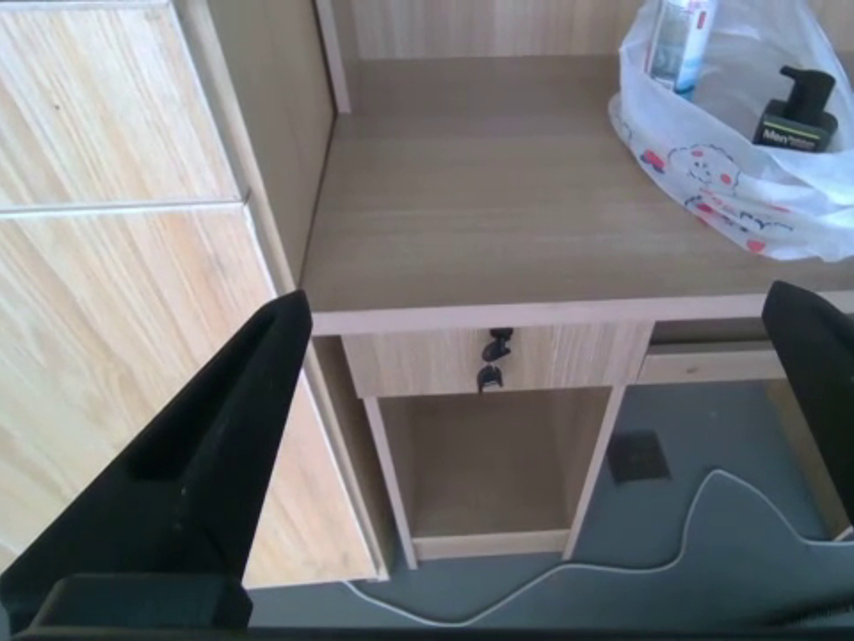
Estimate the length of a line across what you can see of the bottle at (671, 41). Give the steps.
Real size ≈ 5.1 cm
Edges: (652, 37), (703, 50)
Apparent size = √((703 − 652)² + (50 − 37)²) = 53 px
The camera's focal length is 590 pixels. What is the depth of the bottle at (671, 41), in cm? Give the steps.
Distance = focal length × real size / apparent size = 590 × 5.1 / 53 = 56.8 cm
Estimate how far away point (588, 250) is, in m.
0.53
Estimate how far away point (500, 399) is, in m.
1.08
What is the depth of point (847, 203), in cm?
46.5
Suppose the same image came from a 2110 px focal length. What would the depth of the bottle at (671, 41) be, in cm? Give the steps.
Distance = focal length × real size / apparent size = 2110 × 5.1 / 53 = 203.0 cm
